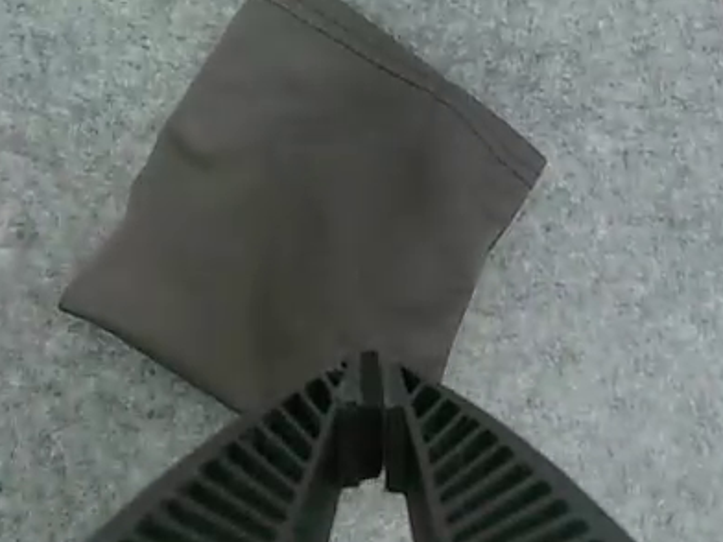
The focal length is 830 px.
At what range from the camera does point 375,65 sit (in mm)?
364

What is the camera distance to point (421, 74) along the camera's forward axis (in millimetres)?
369

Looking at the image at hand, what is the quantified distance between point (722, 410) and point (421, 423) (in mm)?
355

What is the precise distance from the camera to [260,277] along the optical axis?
0.338 meters

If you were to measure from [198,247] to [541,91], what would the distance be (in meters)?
0.195

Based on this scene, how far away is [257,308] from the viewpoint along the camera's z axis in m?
0.337

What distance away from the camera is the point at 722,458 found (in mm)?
414

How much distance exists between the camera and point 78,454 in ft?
1.064

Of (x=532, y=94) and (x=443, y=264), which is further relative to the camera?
(x=532, y=94)

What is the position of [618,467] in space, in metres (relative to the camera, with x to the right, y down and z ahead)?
(0.124, 0.095, 0.395)

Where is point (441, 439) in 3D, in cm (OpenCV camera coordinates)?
(1.1, 2.3, 11.3)

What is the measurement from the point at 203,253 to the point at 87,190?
5.4 centimetres

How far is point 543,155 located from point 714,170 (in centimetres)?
13.0

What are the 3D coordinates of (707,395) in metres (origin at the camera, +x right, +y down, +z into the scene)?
(0.178, 0.064, 0.417)

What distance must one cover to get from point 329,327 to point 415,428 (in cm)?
22.7

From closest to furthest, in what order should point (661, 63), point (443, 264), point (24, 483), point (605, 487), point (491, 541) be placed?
point (491, 541), point (24, 483), point (443, 264), point (605, 487), point (661, 63)

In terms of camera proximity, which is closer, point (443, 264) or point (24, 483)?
point (24, 483)

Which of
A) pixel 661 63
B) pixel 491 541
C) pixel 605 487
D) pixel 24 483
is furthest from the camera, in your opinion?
pixel 661 63

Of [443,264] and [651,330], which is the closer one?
[443,264]

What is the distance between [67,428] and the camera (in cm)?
32.5

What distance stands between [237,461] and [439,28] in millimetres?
334

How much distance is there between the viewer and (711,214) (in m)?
0.438

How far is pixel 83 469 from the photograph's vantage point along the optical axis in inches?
12.77
